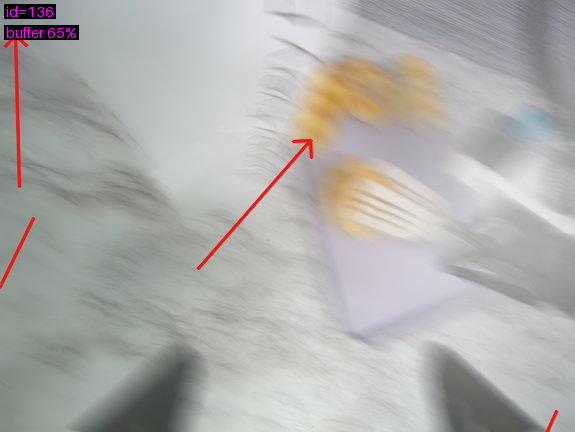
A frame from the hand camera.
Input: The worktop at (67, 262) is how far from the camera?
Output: ~23.1 centimetres
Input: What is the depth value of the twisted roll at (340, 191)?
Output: ~27.3 centimetres
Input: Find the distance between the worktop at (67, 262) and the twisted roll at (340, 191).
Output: ~26.5 centimetres
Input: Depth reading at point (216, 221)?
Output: ~27.0 centimetres
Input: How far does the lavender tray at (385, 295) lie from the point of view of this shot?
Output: ~28.4 centimetres
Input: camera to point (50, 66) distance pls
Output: ~28.3 centimetres
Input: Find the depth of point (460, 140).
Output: ~41.5 centimetres
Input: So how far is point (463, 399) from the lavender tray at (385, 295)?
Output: ~22.2 centimetres
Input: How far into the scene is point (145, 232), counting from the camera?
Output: ~25.1 centimetres
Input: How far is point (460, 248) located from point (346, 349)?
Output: ~15.5 centimetres
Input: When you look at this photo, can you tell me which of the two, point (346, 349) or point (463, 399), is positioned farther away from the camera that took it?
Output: point (346, 349)
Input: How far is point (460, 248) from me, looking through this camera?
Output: ~22.5 centimetres
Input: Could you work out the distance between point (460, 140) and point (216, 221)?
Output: ~44.0 centimetres
